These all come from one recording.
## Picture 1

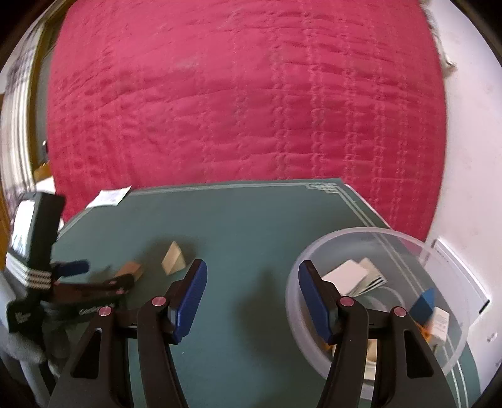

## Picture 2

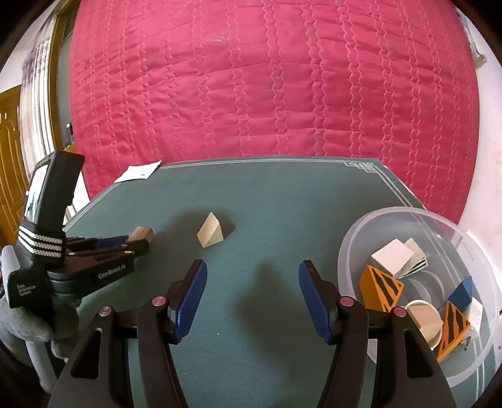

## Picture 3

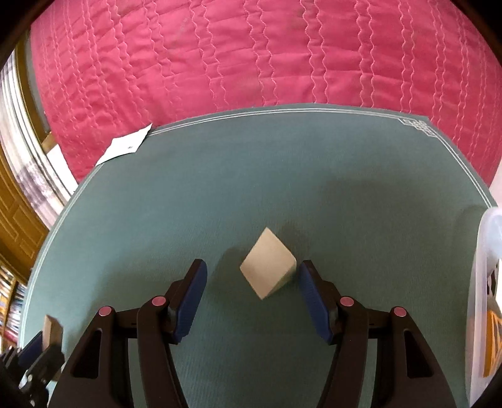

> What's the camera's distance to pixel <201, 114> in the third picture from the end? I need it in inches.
Pixel <201, 114> in the third picture from the end is at a depth of 18.1 in.
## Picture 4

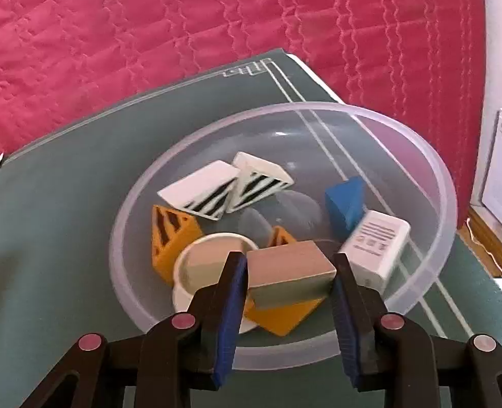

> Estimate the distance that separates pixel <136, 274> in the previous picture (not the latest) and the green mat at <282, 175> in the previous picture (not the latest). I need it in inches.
A straight line from pixel <136, 274> in the previous picture (not the latest) to the green mat at <282, 175> in the previous picture (not the latest) would be 6.7 in long.
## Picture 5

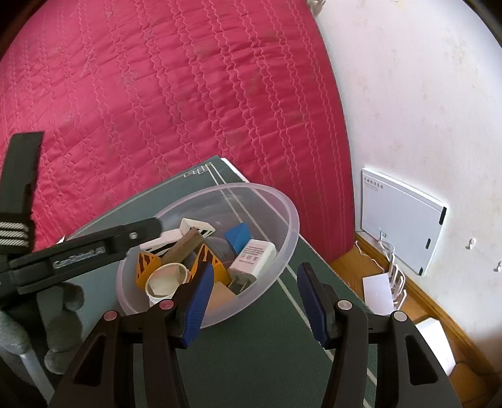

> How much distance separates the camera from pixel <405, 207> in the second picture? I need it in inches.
The range from the camera to pixel <405, 207> in the second picture is 7.7 in.
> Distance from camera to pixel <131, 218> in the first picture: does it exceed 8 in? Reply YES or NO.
YES.
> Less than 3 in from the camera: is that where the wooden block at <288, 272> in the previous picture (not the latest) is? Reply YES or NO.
NO.
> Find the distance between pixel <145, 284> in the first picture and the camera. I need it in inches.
The camera sees pixel <145, 284> in the first picture at a depth of 8.2 in.
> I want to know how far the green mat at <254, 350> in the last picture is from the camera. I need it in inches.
From the look of it, the green mat at <254, 350> in the last picture is 4.9 in from the camera.
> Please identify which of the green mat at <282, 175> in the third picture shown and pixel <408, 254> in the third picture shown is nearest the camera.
Measured from the camera, the closer of the green mat at <282, 175> in the third picture shown and pixel <408, 254> in the third picture shown is pixel <408, 254> in the third picture shown.
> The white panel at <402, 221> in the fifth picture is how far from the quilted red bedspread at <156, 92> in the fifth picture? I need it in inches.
The actual distance between the quilted red bedspread at <156, 92> in the fifth picture and the white panel at <402, 221> in the fifth picture is close to 36.6 in.
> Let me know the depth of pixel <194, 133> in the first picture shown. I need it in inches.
Pixel <194, 133> in the first picture shown is at a depth of 19.0 in.
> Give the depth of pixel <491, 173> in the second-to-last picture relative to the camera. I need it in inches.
The camera sees pixel <491, 173> in the second-to-last picture at a depth of 27.3 in.
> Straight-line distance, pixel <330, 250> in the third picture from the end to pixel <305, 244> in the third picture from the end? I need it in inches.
The 3D distance between pixel <330, 250> in the third picture from the end and pixel <305, 244> in the third picture from the end comes to 0.8 in.
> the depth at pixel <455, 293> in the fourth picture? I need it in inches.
Pixel <455, 293> in the fourth picture appears at a camera distance of 5.7 in.
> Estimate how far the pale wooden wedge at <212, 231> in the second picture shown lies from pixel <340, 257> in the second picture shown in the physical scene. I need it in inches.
Pixel <340, 257> in the second picture shown and the pale wooden wedge at <212, 231> in the second picture shown are 5.7 in apart.
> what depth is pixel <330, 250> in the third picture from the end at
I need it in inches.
The depth of pixel <330, 250> in the third picture from the end is 5.2 in.
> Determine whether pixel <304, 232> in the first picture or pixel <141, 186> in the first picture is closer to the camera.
Comparing pixel <304, 232> in the first picture with pixel <141, 186> in the first picture, the nearer to the camera is pixel <304, 232> in the first picture.
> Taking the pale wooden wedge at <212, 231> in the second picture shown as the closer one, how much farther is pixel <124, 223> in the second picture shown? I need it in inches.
Subtracting the depth of the pale wooden wedge at <212, 231> in the second picture shown from that of pixel <124, 223> in the second picture shown gives 2.8 in.
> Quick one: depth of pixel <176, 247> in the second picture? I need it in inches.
The camera sees pixel <176, 247> in the second picture at a depth of 9.2 in.
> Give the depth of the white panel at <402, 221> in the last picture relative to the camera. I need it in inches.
The picture puts the white panel at <402, 221> in the last picture at a depth of 23.2 in.
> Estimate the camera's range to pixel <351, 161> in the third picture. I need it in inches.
Along the camera's viewing axis, pixel <351, 161> in the third picture is 7.6 in out.
